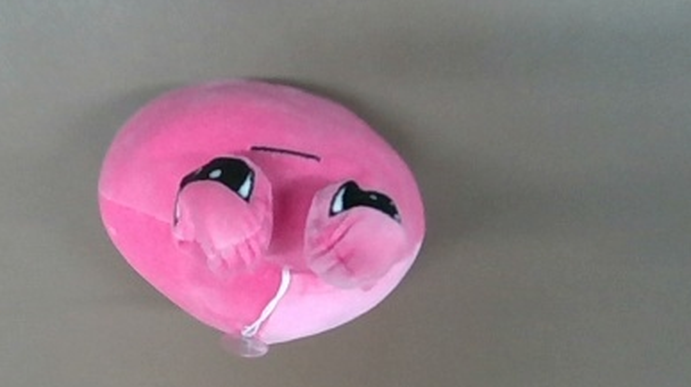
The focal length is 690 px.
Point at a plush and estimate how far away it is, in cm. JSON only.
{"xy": [252, 198], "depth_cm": 29.8}
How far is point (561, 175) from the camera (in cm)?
47.8
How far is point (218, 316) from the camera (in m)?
0.384
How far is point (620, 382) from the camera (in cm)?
53.6
